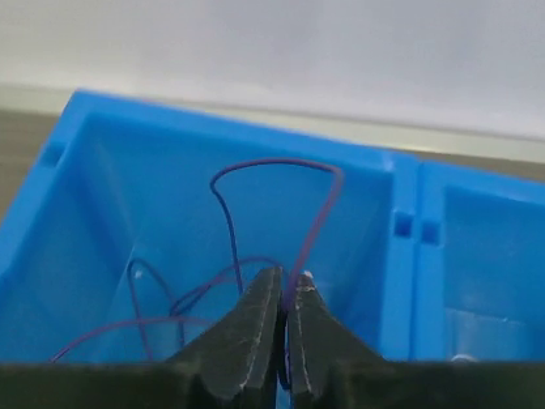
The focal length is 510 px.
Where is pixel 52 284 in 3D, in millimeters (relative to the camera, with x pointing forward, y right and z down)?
(209, -89, 33)

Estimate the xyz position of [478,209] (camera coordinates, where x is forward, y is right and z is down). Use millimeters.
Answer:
(217, 89, 2)

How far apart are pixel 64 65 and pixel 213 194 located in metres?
0.202

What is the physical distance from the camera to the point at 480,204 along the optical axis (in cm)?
21.4

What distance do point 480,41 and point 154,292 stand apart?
261 mm

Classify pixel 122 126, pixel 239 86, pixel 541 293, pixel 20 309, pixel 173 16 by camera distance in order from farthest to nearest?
pixel 239 86 → pixel 173 16 → pixel 541 293 → pixel 122 126 → pixel 20 309

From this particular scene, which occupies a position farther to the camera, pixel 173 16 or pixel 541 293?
pixel 173 16

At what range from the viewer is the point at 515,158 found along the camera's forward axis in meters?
0.382

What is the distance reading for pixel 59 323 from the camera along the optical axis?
219 mm

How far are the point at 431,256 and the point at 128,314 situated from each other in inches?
6.67

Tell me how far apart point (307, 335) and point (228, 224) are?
172mm

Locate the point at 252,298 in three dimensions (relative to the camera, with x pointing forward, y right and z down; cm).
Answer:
(11.9, -0.5, 2.2)

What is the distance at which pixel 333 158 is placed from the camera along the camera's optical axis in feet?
0.698

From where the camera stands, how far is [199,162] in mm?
229

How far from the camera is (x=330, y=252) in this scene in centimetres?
26.6

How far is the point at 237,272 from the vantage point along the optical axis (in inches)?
11.58

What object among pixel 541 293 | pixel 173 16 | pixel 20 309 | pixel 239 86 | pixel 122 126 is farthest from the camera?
pixel 239 86

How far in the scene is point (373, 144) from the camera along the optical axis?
38.3 centimetres

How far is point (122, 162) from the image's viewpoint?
0.237 meters

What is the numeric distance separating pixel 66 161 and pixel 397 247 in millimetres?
134

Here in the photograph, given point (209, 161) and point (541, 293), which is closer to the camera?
point (209, 161)

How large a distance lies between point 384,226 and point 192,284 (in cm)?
13.1
